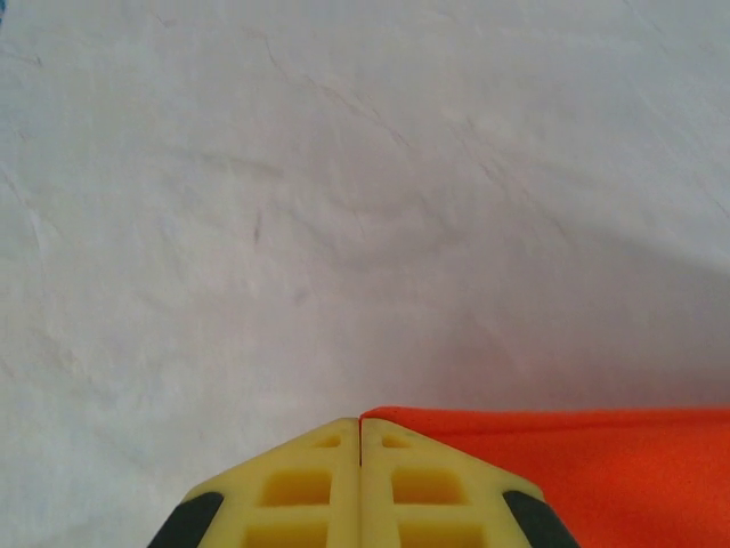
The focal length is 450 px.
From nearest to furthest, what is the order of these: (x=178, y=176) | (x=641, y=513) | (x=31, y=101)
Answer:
(x=641, y=513), (x=178, y=176), (x=31, y=101)

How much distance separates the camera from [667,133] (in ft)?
0.592

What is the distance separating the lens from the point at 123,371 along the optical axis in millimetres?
242

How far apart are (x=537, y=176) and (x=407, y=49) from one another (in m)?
0.087

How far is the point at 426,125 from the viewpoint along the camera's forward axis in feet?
0.684

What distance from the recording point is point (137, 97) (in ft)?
0.841

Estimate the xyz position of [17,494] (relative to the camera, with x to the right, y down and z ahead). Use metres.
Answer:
(-0.195, 0.126, 0.255)

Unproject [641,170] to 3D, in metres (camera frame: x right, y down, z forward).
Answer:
(0.116, -0.043, 0.182)

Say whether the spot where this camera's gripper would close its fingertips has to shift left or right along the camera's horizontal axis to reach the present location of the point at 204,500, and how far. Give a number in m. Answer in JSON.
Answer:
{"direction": "left", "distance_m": 0.022}

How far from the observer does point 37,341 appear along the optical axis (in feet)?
0.855

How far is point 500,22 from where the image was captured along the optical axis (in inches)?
8.00

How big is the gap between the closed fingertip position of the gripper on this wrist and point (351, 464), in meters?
0.022

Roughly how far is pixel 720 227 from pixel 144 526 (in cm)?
29.9

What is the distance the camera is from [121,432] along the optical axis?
239mm

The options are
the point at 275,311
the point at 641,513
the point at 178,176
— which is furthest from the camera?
the point at 178,176

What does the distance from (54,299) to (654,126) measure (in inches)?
12.56

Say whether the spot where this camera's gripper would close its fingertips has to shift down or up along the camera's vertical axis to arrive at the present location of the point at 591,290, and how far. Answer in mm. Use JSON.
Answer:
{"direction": "up", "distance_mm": 29}

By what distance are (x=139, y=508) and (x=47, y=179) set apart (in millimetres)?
199

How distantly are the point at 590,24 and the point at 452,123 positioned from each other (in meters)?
0.071

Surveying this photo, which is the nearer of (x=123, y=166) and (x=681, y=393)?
(x=681, y=393)

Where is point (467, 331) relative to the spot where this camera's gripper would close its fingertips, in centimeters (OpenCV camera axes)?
(4.7, -1.1, 10.3)

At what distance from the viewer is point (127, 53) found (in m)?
0.261

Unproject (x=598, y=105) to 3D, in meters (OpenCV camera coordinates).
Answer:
(0.102, -0.072, 0.189)

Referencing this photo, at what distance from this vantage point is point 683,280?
6.87 inches

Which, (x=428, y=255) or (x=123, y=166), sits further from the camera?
(x=123, y=166)

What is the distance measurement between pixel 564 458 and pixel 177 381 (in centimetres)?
18.5

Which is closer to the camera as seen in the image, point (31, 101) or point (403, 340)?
point (403, 340)
